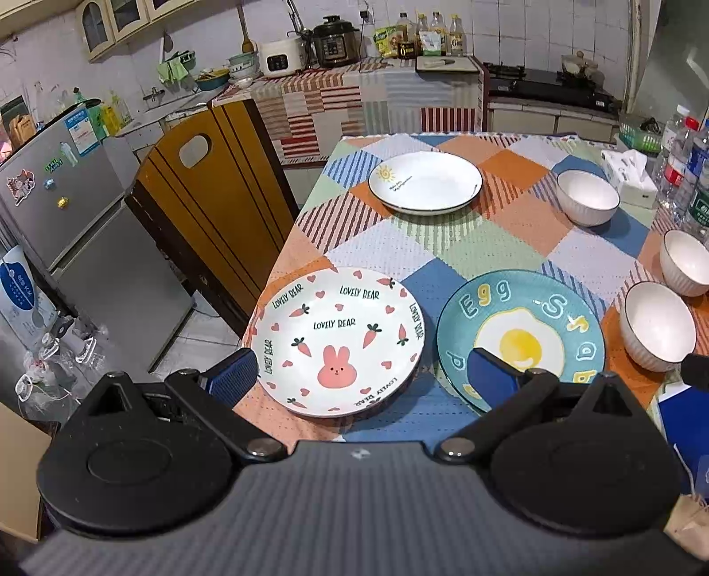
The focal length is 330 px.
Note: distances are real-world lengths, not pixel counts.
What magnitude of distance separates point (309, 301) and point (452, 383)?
0.215 meters

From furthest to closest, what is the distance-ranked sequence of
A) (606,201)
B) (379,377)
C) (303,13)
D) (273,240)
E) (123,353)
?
(303,13), (123,353), (273,240), (606,201), (379,377)

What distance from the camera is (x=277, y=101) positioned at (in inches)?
52.63

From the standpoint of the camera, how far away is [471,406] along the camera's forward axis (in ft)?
1.011

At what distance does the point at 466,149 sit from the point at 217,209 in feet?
1.840

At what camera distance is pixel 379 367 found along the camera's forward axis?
35.9 cm

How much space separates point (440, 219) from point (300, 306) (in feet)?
0.884

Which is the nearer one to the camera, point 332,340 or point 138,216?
point 332,340

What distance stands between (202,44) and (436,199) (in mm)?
1826

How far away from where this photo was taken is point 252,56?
4.767 ft

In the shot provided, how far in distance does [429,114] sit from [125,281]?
1.493 meters

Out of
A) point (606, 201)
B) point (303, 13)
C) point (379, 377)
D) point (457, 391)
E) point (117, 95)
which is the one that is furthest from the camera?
point (117, 95)

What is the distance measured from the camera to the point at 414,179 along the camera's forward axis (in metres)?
0.612

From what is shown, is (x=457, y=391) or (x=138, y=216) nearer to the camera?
(x=457, y=391)

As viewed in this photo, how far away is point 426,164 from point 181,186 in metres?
0.481

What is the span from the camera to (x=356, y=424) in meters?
0.319

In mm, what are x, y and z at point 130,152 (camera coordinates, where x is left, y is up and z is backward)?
(1352, 745, -1533)

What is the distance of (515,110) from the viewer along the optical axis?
1.263 metres

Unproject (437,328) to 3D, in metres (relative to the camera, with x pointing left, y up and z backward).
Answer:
(-0.088, -0.056, -0.352)

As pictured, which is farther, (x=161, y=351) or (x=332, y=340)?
(x=161, y=351)

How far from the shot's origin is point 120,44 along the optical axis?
1297 millimetres

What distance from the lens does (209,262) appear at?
2.010 feet

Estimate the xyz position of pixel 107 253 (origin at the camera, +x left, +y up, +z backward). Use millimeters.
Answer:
(986, 92, -1028)
